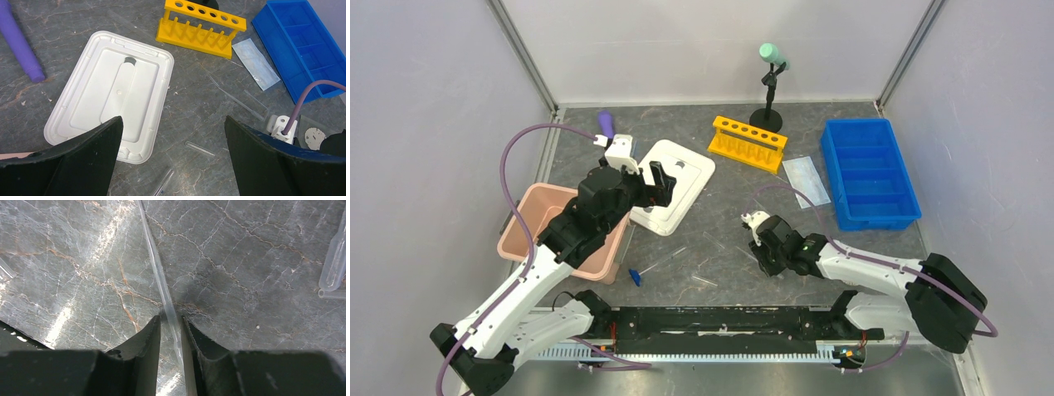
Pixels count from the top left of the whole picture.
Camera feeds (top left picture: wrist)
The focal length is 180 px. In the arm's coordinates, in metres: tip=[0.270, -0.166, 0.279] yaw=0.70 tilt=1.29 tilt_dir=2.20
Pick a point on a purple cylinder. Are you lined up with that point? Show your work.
Purple cylinder: at (18, 41)
Going straight down, the gripper lands at: (145, 152)
Error right in the image ≈ -0.286 m
Error up in the image ≈ 0.220 m
Image right, in the arm's axes = (cos(yaw), sin(yaw)) = (cos(0.70), sin(0.70)) = (0.765, 0.644)
Image up, in the arm's axes = (-sin(yaw), cos(yaw)) = (-0.644, 0.765)
Move = error right × image right + error up × image up = -0.286 × (0.765, 0.644) + 0.220 × (-0.644, 0.765) = (-0.360, -0.016) m
Goal = tip + move = (0.270, -0.166) + (-0.360, -0.016) = (-0.090, -0.182) m
Length of the move = √((-0.360)² + (-0.016)²) = 0.360 m
Lined up (within 0.02 m)? 0.360 ≥ 0.02, so no
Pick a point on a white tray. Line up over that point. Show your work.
White tray: at (81, 102)
Going straight down, the gripper lands at: (145, 152)
Error right in the image ≈ -0.147 m
Error up in the image ≈ 0.104 m
Image right, in the arm's axes = (cos(yaw), sin(yaw)) = (cos(0.70), sin(0.70)) = (0.765, 0.644)
Image up, in the arm's axes = (-sin(yaw), cos(yaw)) = (-0.644, 0.765)
Move = error right × image right + error up × image up = -0.147 × (0.765, 0.644) + 0.104 × (-0.644, 0.765) = (-0.179, -0.015) m
Goal = tip + move = (0.270, -0.166) + (-0.179, -0.015) = (0.091, -0.181) m
Length of the move = √((-0.179)² + (-0.015)²) = 0.180 m
Lined up before moving (within 0.02 m)? 0.180 ≥ 0.02, so no
